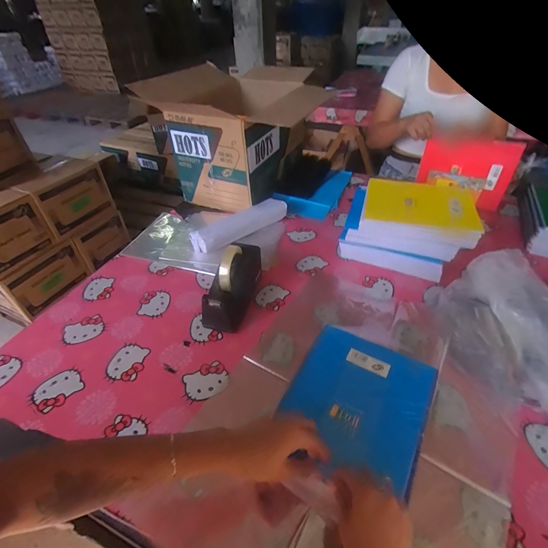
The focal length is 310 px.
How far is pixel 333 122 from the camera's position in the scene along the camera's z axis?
2.19 meters

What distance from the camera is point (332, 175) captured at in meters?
1.25

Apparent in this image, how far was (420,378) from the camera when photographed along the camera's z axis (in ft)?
1.73

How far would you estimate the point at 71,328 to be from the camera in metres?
0.70

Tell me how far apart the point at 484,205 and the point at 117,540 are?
122.0 centimetres

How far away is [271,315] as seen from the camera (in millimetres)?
720

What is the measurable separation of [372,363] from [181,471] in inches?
13.43

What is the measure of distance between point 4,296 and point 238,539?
73.56 inches

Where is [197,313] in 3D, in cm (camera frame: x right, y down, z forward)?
(-17.5, 9.1, 72.2)

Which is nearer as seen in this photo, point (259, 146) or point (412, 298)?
point (412, 298)

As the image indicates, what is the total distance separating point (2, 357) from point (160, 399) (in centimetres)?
37.1

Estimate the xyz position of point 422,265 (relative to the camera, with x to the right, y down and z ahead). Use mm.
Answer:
(368, -22, 783)

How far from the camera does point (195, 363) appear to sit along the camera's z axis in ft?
2.05

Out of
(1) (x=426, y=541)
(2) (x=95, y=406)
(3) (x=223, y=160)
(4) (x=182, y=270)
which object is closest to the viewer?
(1) (x=426, y=541)

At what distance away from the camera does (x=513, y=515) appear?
43.7 cm

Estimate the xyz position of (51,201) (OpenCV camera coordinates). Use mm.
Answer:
(-1220, -399, 1731)

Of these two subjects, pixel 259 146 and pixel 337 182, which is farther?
pixel 337 182

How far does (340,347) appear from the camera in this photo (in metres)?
0.57

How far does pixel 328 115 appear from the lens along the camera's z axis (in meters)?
2.14

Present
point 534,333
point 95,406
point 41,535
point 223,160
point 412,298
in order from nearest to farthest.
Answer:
point 534,333 < point 95,406 < point 412,298 < point 223,160 < point 41,535

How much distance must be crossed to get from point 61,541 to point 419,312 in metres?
1.46

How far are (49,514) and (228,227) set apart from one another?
0.69 m
